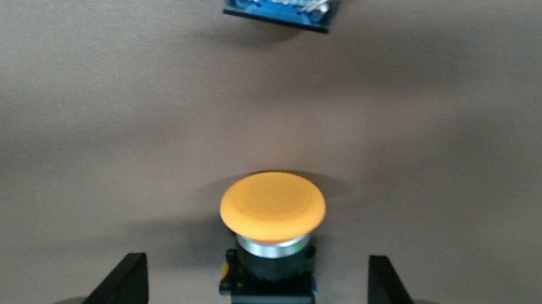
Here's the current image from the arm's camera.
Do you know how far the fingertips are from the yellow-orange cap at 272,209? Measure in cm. My estimate: 4.1 centimeters.
